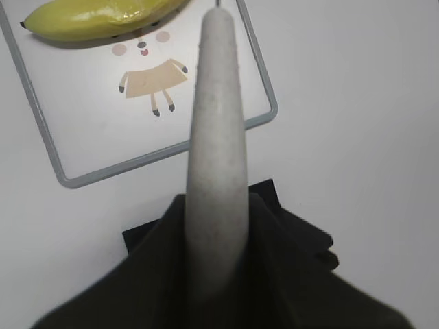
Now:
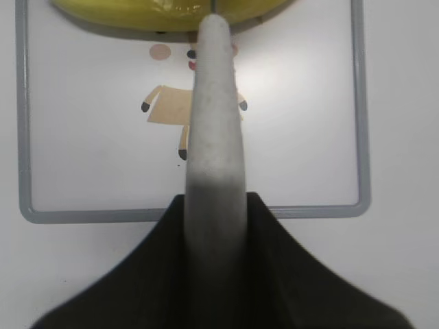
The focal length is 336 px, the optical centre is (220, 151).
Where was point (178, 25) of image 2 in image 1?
[127, 28]
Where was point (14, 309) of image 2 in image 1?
[74, 252]
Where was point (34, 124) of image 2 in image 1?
[47, 122]
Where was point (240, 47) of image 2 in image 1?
[171, 32]
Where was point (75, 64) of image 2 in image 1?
[62, 73]
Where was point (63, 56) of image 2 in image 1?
[52, 70]
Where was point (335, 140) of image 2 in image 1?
[248, 75]
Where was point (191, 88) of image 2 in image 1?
[147, 69]
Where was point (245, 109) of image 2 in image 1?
[186, 71]
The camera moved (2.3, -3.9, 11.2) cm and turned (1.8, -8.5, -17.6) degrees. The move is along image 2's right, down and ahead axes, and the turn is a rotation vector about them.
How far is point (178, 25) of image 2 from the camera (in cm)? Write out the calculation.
Same point in image 1: (127, 28)
Lens distortion: small
Without the rotation = (127, 28) rotated by (-1.8, 8.5, 17.6) degrees = (217, 28)
Shift in x = 217 - 178 = 39 px
Pixels from centre = 217 - 220 = -3 px
Depth = (focal length * move right - pixels from centre * move ahead) / shift = (336 * 2.3 - (-3) * 11.2) / 39 = (772.8 - (-33.6)) / 39 = 806.4 / 39 = 20.7 cm
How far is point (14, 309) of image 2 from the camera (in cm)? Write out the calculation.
Same point in image 1: (74, 252)
Lens distortion: small
Without the rotation = (74, 252) rotated by (-1.8, 8.5, 17.6) degrees = (105, 218)
Shift in x = 105 - 14 = 91 px
Pixels from centre = 105 - 220 = -115 px
Depth = (focal length * move right - pixels from centre * move ahead) / shift = (336 * 2.3 - (-115) * 11.2) / 91 = (772.8 - (-1288)) / 91 = 2060.8 / 91 = 22.6 cm
